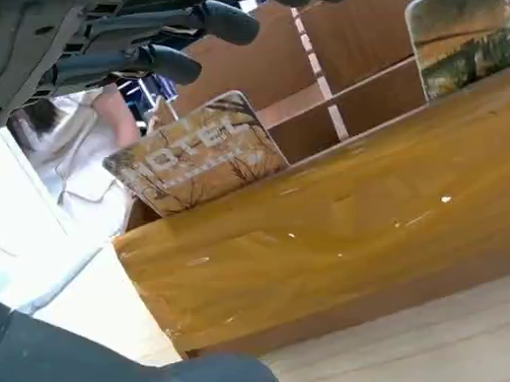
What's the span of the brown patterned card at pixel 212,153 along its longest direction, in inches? 2.1 in
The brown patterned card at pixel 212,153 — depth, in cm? 14.8 cm
